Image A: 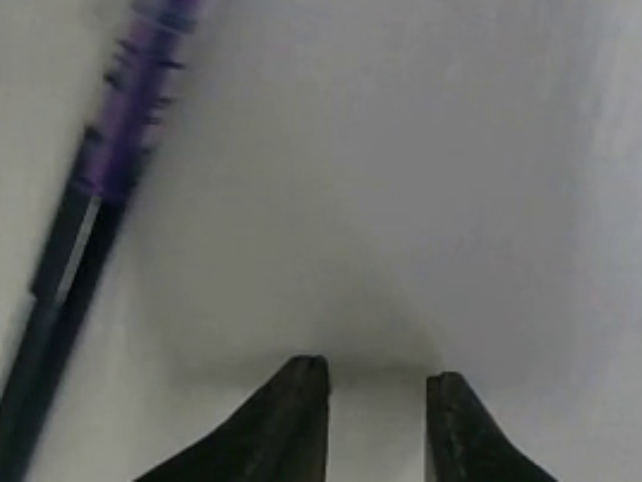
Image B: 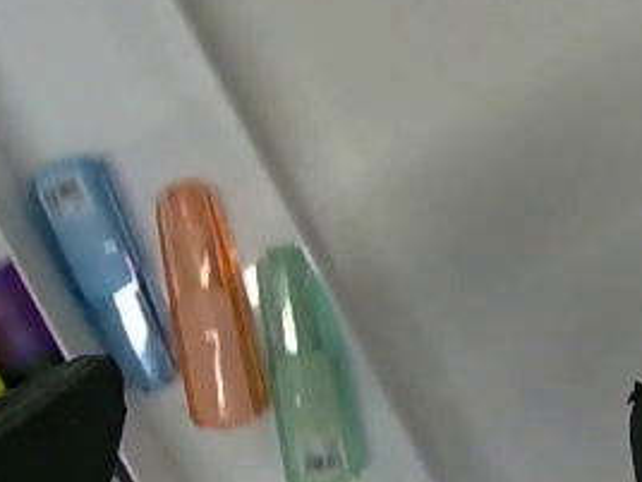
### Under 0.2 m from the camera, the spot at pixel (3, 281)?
No.

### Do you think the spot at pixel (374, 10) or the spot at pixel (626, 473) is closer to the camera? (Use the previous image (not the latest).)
The spot at pixel (374, 10).

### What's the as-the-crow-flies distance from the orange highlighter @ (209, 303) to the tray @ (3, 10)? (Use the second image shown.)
0.126 m.

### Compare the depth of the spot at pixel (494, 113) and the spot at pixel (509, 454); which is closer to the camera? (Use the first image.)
The spot at pixel (509, 454).

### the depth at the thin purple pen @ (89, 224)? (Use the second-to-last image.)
0.140 m.

